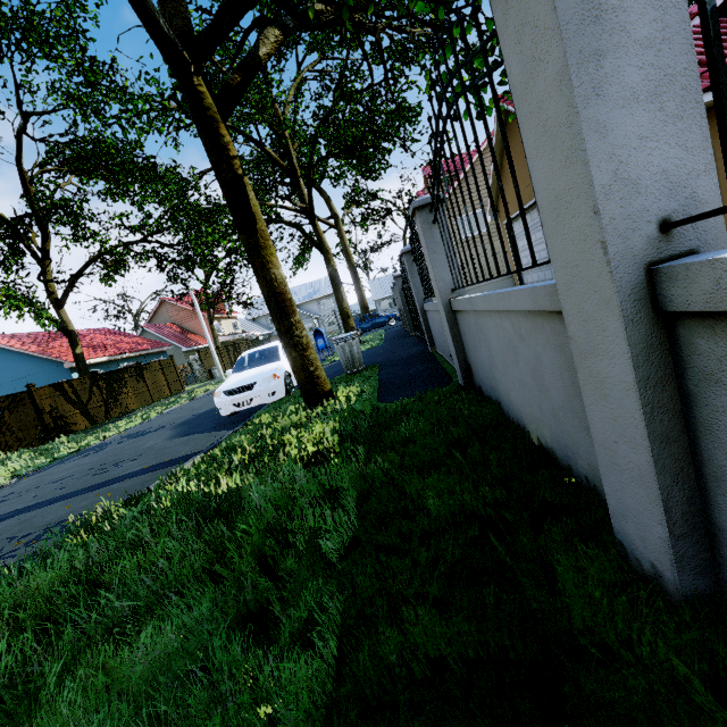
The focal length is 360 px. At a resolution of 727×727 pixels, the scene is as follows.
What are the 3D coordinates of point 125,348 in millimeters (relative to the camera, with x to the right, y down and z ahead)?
(-18055, -1163, 27578)

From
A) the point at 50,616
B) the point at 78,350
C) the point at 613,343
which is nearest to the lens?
the point at 613,343

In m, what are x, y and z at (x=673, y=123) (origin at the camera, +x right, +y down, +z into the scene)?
(0.91, -0.71, 1.07)

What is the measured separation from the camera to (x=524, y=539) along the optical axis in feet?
5.88

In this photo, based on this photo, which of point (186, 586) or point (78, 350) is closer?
point (186, 586)

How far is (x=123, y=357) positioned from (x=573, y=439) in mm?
30959

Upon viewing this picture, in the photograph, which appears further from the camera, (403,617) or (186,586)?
(186,586)

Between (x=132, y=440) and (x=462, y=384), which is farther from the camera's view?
(x=132, y=440)

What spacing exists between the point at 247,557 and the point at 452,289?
3.81 metres

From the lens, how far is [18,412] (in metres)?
15.0

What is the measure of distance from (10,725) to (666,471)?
2.80 metres

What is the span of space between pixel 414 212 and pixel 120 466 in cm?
705

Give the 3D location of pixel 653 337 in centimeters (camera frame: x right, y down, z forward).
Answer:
(93, -8, 116)

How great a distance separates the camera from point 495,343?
3211mm

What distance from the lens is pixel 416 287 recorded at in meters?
8.35

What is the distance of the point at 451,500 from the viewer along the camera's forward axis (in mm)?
2254

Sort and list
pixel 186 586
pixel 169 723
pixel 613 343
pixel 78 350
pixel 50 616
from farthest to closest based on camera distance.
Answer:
pixel 78 350
pixel 50 616
pixel 186 586
pixel 169 723
pixel 613 343

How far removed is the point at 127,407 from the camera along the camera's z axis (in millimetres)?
20094

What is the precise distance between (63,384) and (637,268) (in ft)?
70.4

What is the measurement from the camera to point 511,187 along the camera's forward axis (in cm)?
1197

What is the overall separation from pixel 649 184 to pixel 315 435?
3548mm

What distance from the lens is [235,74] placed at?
208 inches

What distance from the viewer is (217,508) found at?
3072 millimetres
